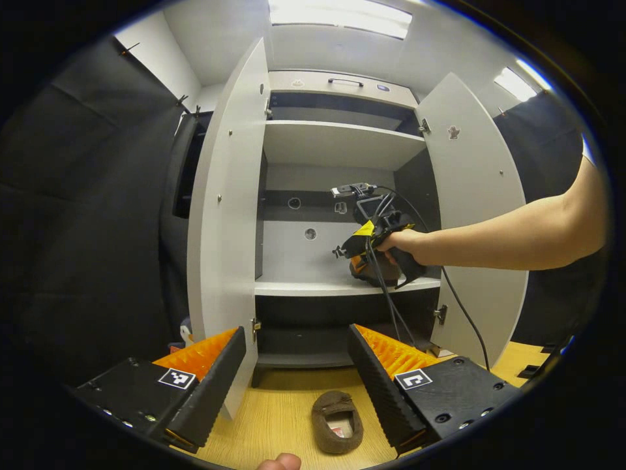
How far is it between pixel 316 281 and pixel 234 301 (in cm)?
39.8

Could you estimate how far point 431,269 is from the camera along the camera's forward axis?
465 mm

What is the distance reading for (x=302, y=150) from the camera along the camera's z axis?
0.535 meters

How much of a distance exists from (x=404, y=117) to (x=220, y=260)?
27.04 inches

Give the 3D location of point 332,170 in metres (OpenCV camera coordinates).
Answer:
(0.064, -0.231, 0.631)

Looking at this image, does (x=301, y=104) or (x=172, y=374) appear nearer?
(x=172, y=374)

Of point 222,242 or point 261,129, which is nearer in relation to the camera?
point 222,242

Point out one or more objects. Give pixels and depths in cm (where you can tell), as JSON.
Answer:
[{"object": "wood floor", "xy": [279, 418]}, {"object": "shoe cabinet", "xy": [338, 140], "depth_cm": 47.7}]

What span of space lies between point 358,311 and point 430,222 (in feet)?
1.170

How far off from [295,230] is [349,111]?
462 millimetres

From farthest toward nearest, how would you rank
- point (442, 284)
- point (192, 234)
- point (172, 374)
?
point (442, 284), point (192, 234), point (172, 374)

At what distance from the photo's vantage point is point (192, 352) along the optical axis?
0.286ft

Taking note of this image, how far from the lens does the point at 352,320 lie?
581 mm

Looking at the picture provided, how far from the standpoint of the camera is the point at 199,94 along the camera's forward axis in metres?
0.870

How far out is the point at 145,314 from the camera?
0.567m

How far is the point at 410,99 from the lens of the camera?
0.469 metres

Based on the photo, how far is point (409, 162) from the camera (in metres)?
0.545

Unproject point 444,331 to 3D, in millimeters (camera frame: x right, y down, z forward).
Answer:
(292, 237, 346)
